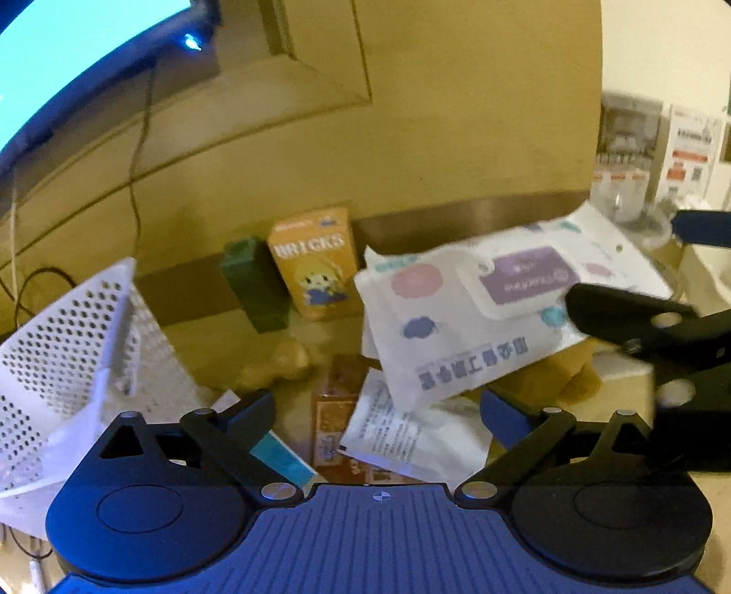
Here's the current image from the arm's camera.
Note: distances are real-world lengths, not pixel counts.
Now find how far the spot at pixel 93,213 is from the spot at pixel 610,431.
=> 47.5 centimeters
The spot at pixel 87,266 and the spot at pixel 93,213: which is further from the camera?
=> the spot at pixel 87,266
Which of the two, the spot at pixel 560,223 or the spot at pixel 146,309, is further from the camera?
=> the spot at pixel 560,223
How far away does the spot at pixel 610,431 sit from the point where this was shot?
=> 7.2 centimeters
